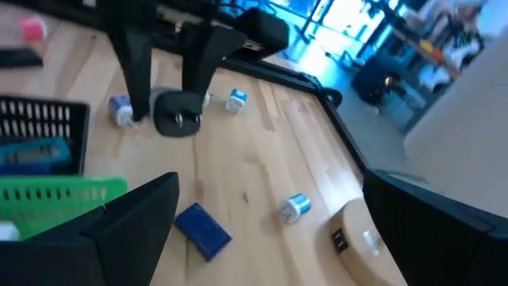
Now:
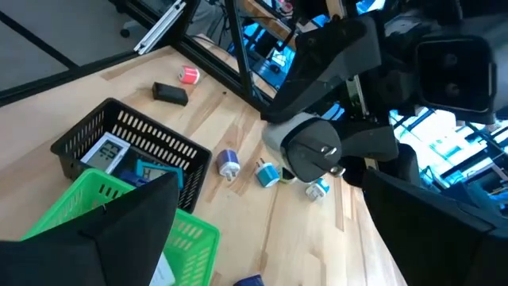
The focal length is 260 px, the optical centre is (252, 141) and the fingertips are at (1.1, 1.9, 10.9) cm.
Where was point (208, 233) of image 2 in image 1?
[113, 187]
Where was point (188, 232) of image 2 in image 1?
[93, 195]
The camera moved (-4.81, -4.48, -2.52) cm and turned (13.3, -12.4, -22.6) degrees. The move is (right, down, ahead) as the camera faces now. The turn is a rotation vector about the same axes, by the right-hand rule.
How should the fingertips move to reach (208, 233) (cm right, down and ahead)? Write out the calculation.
Match in image 1: (113, 187)
Lens distortion: small
With the camera's turn undone = (113, 187) rotated by (-13.3, 12.4, 22.6) degrees = (156, 199)
Disparity in x = 156 - 208 = -52 px
Pixels from centre = 156 - 252 = -96 px
Depth = (focal length * move right - pixels from centre * move ahead) / disparity = (260 * (-4.81) - (-96) * (-2.52)) / (-52) = (-1250.6 - 241.92) / (-52) = -1492.52 / (-52) = 28.7 cm
Right of the camera = (x - centre x) * depth / focal length = (208 - 252) * 28.7 / 260 = -4.9 cm
Down from the camera = (y - centre y) * depth / focal length = (233 - 141) * 28.7 / 260 = 10.2 cm
Offset = (right, down, depth) - fingertips = (-4.9, 10.2, 28.7) - (1.1, 1.9, 10.9) = (-6.0, 8.3, 17.8) cm
If I closed now, would that point be between the fingertips? no
